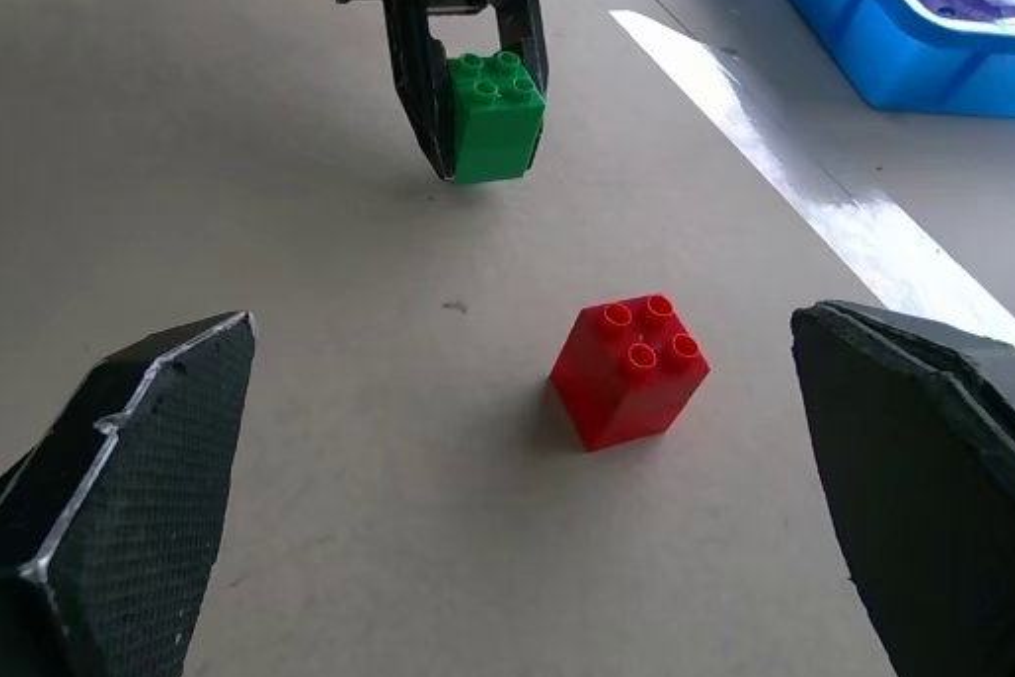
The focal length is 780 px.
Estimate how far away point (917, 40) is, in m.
0.364
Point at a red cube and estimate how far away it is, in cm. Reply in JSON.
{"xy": [626, 374], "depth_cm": 22.0}
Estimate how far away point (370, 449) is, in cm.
22.5
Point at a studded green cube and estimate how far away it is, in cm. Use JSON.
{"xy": [500, 107], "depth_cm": 27.2}
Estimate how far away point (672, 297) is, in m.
0.285
